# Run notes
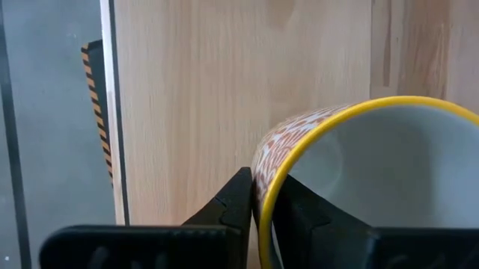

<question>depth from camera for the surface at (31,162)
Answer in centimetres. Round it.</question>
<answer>~133 centimeters</answer>
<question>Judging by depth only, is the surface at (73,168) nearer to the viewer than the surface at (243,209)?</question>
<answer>No</answer>
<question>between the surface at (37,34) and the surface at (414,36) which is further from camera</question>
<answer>The surface at (37,34)</answer>
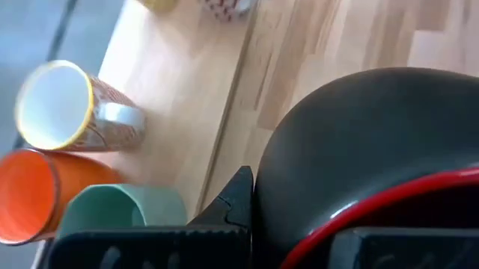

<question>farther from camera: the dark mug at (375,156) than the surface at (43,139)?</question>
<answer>No</answer>
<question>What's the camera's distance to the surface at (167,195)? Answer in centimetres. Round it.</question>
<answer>~25 centimeters</answer>
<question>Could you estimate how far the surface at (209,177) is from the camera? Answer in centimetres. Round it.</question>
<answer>~30 centimeters</answer>
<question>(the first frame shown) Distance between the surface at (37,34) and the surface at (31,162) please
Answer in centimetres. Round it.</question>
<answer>~69 centimeters</answer>
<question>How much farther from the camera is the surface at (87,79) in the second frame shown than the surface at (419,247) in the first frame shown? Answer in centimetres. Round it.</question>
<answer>19 centimeters</answer>
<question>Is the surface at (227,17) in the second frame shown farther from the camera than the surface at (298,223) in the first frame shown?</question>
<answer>Yes</answer>
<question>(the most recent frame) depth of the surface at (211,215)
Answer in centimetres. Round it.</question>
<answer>~6 centimeters</answer>
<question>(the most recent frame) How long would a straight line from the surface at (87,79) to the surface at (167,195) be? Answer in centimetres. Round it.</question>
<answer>~14 centimeters</answer>
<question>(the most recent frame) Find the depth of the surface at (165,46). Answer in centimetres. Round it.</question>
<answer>~34 centimeters</answer>
